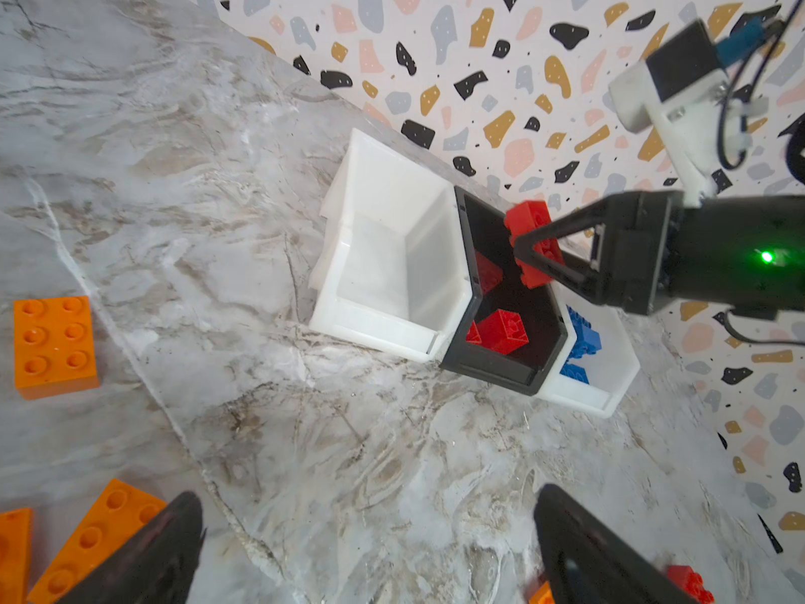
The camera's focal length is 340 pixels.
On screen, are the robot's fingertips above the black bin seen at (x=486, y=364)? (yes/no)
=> no
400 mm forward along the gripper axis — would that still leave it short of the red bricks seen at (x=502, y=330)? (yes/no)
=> no
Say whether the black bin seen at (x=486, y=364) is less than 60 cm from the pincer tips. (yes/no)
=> yes
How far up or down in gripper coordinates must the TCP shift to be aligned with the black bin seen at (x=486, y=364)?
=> down 89 mm
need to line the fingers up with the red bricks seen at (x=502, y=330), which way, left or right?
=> right
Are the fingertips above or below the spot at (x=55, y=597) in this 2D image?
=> above
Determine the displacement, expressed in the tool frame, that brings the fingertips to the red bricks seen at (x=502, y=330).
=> right 142 mm, then down 77 mm, then forward 241 mm
